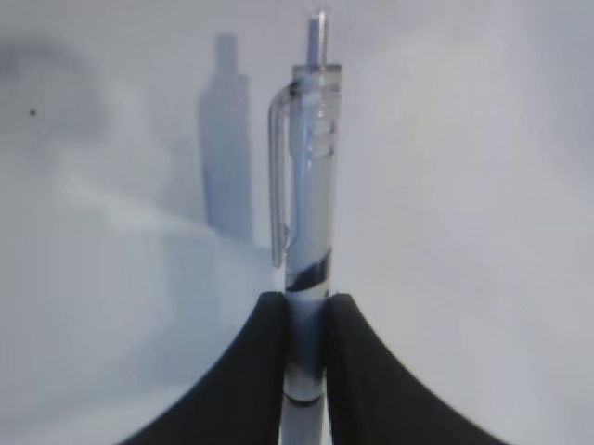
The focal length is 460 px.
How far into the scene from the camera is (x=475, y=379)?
18.3 centimetres

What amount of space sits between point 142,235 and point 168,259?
0.039 ft

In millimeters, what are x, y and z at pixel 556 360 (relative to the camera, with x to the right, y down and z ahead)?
(104, 61, 185)

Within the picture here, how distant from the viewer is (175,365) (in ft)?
0.56

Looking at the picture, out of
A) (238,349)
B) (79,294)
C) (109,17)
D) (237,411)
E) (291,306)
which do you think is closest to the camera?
(237,411)

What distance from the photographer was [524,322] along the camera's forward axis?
17.9 centimetres

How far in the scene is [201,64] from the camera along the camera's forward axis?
0.14 meters

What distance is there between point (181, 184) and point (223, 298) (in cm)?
4.4

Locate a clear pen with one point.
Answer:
[311,233]

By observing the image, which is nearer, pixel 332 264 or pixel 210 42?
pixel 210 42

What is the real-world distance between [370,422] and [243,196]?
101 mm

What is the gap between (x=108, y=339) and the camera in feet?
0.54

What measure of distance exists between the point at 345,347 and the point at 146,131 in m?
0.10

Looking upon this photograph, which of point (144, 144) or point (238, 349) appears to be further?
point (144, 144)

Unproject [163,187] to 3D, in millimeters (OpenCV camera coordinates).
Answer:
(-45, -7, 153)

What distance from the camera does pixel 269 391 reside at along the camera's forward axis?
3.09 inches

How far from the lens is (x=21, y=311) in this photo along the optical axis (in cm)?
15.9

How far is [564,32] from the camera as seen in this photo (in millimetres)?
153
